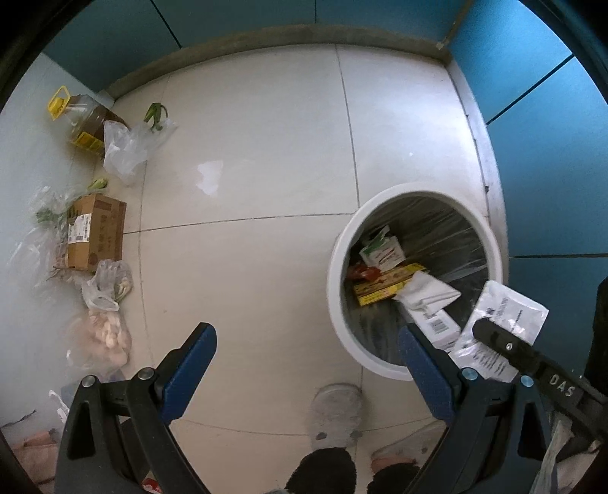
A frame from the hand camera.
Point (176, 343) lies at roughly 20 inches from the camera.
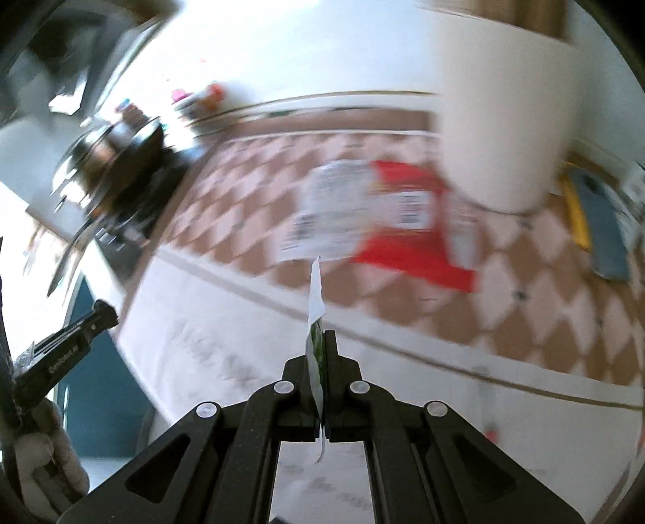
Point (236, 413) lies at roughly 3 inches from the camera.
